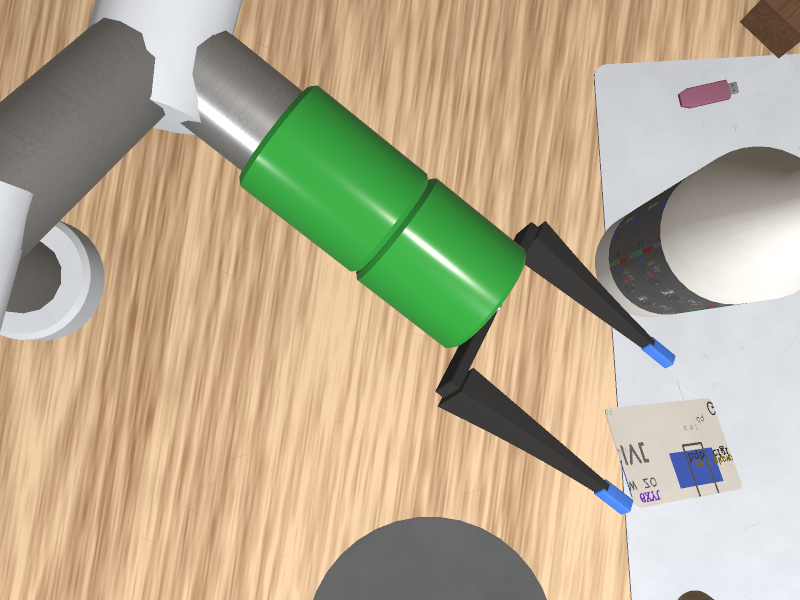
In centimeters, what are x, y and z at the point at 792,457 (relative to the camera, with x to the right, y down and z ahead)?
(27.6, 11.1, 58.4)

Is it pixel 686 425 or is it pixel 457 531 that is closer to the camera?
pixel 686 425

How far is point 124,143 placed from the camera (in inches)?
14.66

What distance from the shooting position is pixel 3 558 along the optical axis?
1.911 ft

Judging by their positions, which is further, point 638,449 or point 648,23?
point 648,23

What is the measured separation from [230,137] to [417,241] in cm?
10.3

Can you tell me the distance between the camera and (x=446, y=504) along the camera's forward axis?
1.919ft

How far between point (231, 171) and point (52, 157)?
0.264 meters

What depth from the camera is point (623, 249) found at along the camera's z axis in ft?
1.695

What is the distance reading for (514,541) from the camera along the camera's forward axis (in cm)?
58.3

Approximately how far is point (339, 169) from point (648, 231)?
0.184 meters

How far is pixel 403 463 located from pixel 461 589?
0.095 m

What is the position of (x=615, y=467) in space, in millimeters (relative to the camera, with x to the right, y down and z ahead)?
(152, 118, 586)

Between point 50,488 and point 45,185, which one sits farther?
point 50,488

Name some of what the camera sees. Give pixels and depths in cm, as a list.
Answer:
- card (672, 451): 45.8 cm

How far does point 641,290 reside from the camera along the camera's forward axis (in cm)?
51.1

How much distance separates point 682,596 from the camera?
0.575 metres

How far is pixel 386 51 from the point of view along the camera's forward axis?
607 mm
